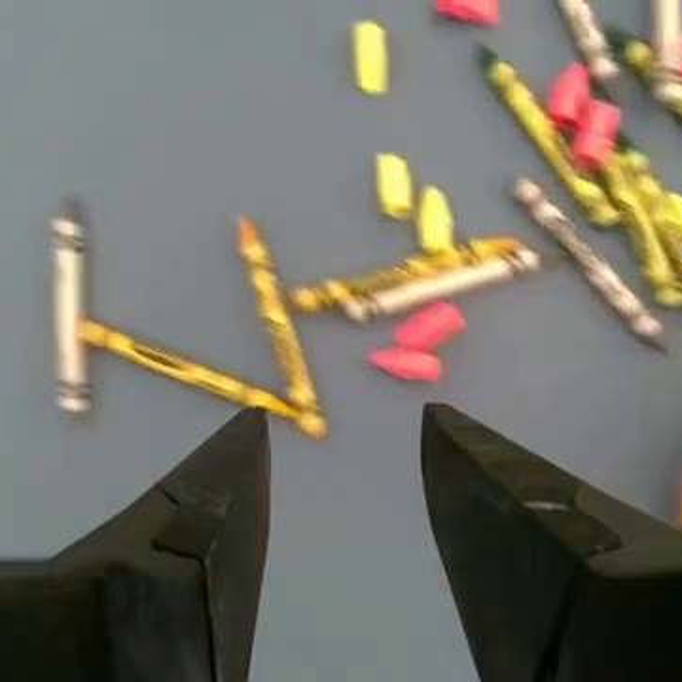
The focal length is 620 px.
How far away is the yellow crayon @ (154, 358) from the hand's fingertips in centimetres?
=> 15.6
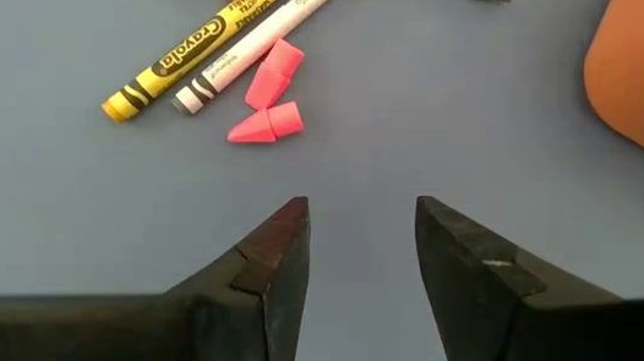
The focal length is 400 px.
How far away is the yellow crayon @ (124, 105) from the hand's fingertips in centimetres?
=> 8.5
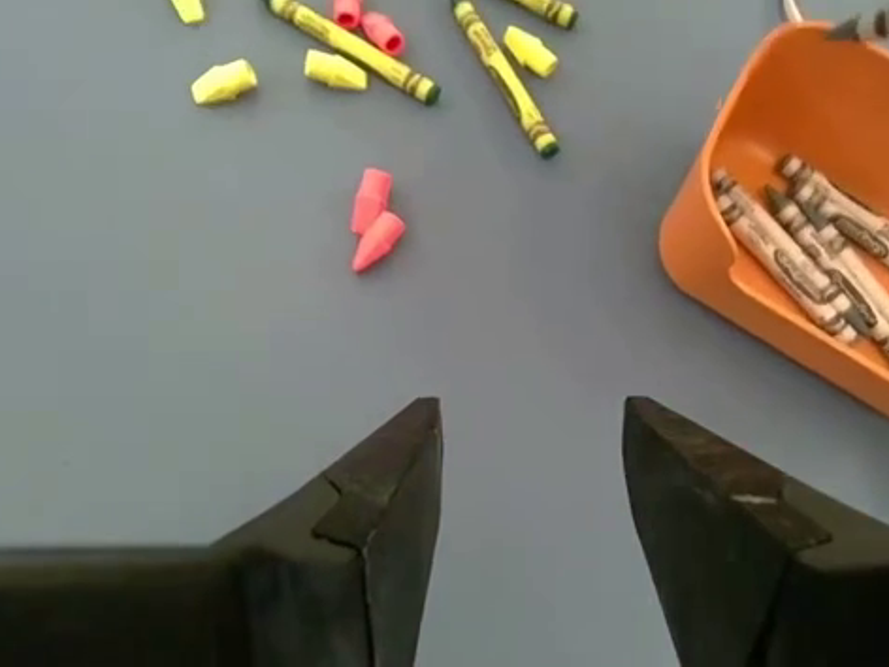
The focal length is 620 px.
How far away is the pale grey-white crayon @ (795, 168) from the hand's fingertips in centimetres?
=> 20.2
